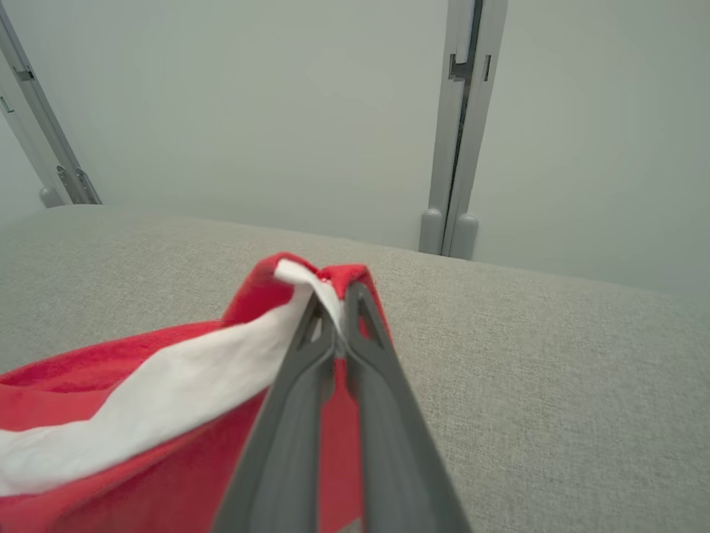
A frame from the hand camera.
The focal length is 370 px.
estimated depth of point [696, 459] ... 223 mm
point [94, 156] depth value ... 919 mm
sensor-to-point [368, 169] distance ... 703 mm
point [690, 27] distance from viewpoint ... 446 mm
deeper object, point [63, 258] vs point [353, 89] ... point [353, 89]
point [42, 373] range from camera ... 243 mm
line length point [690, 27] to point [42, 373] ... 754 mm
